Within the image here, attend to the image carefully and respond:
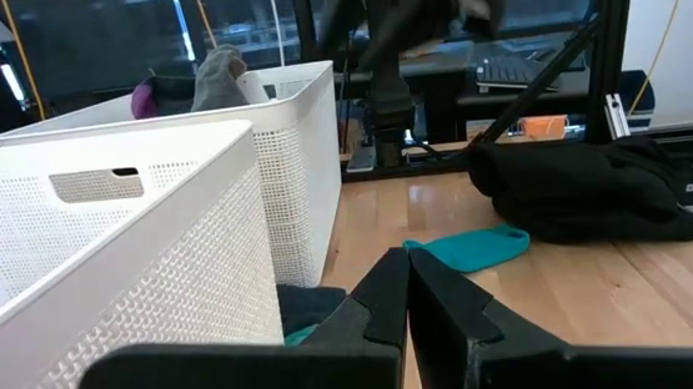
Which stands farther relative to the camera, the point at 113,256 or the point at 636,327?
the point at 636,327

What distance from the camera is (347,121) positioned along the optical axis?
0.947 m

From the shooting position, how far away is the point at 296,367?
1.37 inches

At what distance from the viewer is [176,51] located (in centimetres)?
308.0

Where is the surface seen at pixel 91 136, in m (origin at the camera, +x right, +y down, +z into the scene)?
(-0.203, -0.046, 0.329)

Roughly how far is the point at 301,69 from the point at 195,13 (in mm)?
2750

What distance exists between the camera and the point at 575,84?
3.210ft

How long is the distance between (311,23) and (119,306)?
3.457ft

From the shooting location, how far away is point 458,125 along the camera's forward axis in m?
1.053

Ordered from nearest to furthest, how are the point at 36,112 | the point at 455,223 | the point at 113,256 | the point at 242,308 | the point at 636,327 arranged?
the point at 113,256 → the point at 242,308 → the point at 636,327 → the point at 455,223 → the point at 36,112

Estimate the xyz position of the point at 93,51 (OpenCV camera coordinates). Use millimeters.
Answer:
(-1886, -1065, 3070)

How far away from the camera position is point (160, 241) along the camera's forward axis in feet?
0.569

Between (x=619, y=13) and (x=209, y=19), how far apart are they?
9.748 ft

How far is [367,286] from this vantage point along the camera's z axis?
8.0cm

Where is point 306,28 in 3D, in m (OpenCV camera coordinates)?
(-0.105, -0.442, 1.079)

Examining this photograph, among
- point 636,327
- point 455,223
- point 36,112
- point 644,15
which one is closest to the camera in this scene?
point 636,327

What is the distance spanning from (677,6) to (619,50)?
2.721 metres

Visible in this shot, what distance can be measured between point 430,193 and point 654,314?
0.371m

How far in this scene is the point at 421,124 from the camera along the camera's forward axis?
106.3 centimetres

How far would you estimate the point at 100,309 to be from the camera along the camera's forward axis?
139 millimetres

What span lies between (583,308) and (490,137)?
1.642 feet

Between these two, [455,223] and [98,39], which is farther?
[98,39]

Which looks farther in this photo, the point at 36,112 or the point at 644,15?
the point at 644,15
